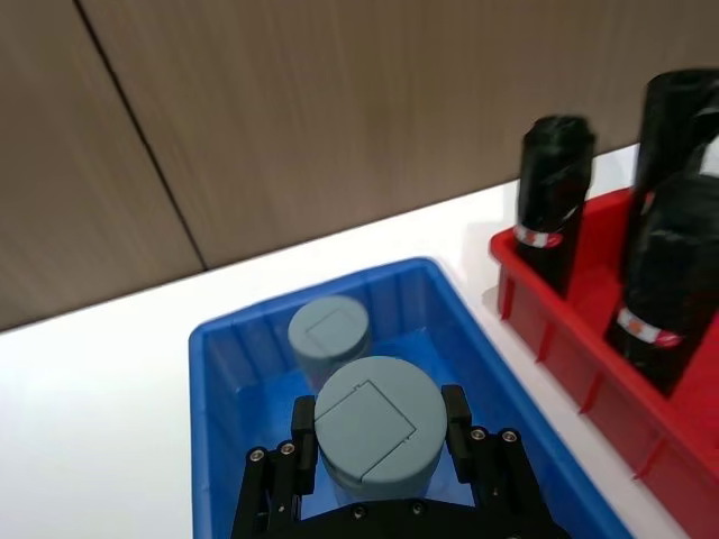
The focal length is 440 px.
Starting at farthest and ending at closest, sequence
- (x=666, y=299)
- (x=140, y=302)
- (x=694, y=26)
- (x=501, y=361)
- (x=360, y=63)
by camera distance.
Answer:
1. (x=694, y=26)
2. (x=140, y=302)
3. (x=360, y=63)
4. (x=501, y=361)
5. (x=666, y=299)

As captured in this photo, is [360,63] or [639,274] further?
[360,63]

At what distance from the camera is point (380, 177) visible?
1.514 ft

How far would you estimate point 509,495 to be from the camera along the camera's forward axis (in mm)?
145

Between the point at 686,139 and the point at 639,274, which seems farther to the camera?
the point at 686,139

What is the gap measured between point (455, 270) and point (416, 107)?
16.2 centimetres

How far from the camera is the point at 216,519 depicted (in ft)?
0.671

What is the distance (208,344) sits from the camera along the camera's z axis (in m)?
0.295

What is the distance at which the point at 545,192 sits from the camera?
0.261 meters

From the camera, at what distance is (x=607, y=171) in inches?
20.07

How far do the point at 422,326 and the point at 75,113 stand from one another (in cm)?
31.7

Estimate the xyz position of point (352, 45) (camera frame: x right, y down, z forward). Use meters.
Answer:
(-0.008, -0.186, 0.375)

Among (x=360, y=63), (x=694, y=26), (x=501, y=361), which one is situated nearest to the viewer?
(x=501, y=361)

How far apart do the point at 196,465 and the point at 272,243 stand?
0.903ft

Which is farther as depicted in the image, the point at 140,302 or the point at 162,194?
the point at 140,302

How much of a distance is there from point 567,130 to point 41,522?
1.331 ft

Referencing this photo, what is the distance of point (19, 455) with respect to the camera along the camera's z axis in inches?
12.64

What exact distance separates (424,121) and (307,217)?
0.500 ft

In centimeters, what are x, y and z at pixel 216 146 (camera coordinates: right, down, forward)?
(-12.8, -10.3, 38.8)

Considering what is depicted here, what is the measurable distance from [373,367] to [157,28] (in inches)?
11.91

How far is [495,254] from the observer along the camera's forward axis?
0.320 m

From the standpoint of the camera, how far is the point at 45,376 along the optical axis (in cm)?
37.6

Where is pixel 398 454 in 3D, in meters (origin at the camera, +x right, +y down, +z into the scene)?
(0.013, 0.068, 0.158)
